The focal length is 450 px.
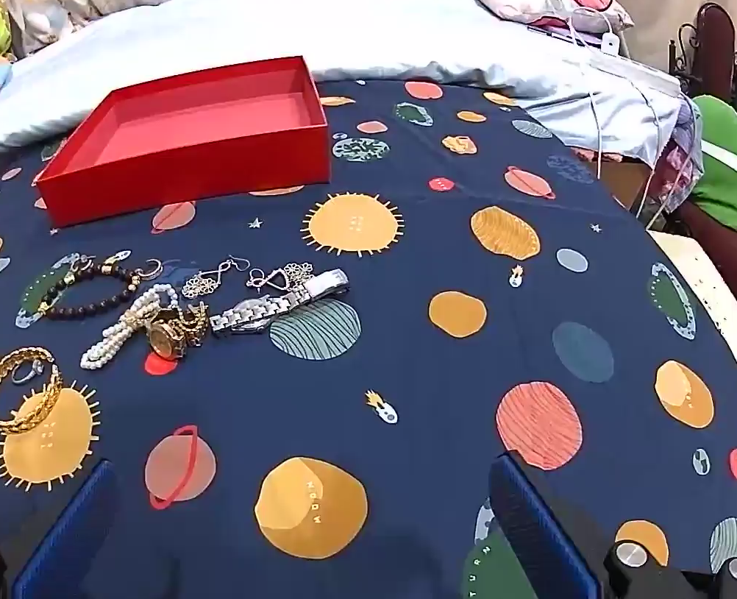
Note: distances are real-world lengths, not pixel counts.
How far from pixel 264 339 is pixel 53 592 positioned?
0.187 metres

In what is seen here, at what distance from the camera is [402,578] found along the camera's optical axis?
15.5 centimetres

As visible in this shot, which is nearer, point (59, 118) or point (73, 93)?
point (59, 118)

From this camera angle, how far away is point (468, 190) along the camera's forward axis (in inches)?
14.02

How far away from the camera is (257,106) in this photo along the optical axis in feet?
1.588

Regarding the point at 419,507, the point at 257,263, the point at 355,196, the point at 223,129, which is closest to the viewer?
the point at 419,507

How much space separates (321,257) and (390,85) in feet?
1.105

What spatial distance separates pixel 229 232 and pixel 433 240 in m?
0.142

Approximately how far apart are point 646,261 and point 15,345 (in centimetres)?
45.4

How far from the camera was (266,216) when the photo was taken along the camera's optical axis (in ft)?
1.059

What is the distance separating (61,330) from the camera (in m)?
0.241

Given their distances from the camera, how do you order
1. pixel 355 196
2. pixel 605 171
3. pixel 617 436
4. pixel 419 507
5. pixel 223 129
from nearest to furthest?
1. pixel 419 507
2. pixel 617 436
3. pixel 355 196
4. pixel 223 129
5. pixel 605 171

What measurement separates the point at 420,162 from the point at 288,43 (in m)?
0.374

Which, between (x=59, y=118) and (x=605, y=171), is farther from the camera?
(x=605, y=171)

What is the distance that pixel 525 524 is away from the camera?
92 millimetres

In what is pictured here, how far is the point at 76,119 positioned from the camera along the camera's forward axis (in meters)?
0.460

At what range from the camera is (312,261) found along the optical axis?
0.289m

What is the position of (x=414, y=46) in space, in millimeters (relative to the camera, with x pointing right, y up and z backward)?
(77, 368, -592)

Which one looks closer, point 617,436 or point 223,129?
point 617,436

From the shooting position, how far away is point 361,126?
44.0 centimetres

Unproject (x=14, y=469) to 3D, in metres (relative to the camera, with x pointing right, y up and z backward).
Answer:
(-0.181, -0.086, -0.170)

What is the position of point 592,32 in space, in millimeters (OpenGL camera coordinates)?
(595, 686, -919)

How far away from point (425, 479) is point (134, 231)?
27.5cm
